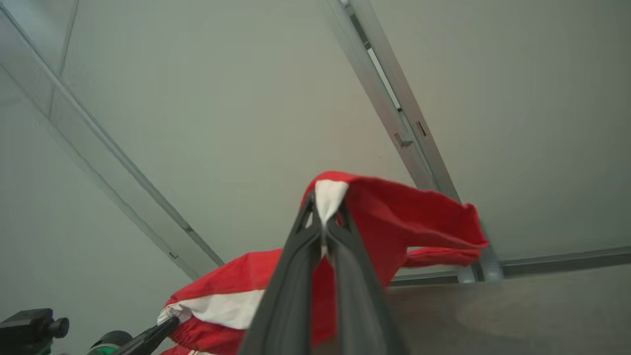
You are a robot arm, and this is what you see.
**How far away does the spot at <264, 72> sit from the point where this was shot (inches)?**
around 20.3 inches

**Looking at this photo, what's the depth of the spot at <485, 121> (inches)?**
around 17.1 inches

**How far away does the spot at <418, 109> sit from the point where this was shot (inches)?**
around 18.3 inches

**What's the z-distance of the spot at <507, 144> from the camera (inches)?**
around 17.5 inches

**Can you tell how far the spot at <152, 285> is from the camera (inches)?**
around 35.9 inches

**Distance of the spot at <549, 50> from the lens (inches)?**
around 13.6 inches

